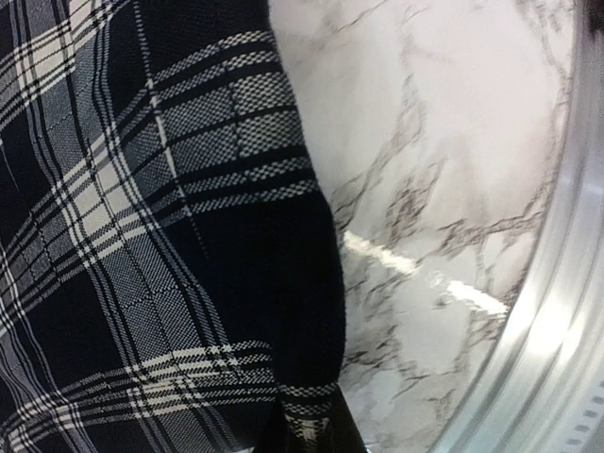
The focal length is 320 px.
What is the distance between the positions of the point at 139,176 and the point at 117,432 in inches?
4.86

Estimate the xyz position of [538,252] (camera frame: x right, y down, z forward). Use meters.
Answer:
(0.111, 0.009, 0.125)

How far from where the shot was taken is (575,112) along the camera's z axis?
12.2 cm

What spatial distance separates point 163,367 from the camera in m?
0.116

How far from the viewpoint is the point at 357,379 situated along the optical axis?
0.426 feet

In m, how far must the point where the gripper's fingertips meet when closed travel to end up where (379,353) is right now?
0.047

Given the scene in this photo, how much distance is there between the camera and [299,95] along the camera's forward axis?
0.129 meters

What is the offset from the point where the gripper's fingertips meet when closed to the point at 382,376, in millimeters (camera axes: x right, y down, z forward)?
(32, 11, 36)

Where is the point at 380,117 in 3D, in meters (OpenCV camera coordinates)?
(0.031, -0.049, 0.127)

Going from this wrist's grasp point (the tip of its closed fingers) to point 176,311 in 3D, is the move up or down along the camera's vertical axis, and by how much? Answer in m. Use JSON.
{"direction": "up", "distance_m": 0.023}

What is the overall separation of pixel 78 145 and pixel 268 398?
133 millimetres

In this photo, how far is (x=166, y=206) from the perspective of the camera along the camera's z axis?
0.109m

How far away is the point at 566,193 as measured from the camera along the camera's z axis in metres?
0.124

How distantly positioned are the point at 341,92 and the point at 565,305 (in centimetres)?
15.5

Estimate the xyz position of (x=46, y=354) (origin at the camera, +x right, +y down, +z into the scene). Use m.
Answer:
(-0.132, 0.061, 0.115)

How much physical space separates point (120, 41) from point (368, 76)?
109 mm

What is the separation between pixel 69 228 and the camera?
11.4cm

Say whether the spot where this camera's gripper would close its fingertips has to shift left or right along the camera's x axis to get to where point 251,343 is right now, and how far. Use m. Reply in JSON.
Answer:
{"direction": "left", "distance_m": 0.021}

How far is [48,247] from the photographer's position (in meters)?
0.114

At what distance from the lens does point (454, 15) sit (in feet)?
0.407

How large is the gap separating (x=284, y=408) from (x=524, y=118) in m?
0.159

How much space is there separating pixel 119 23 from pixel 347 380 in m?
0.187

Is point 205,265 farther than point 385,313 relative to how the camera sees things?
No
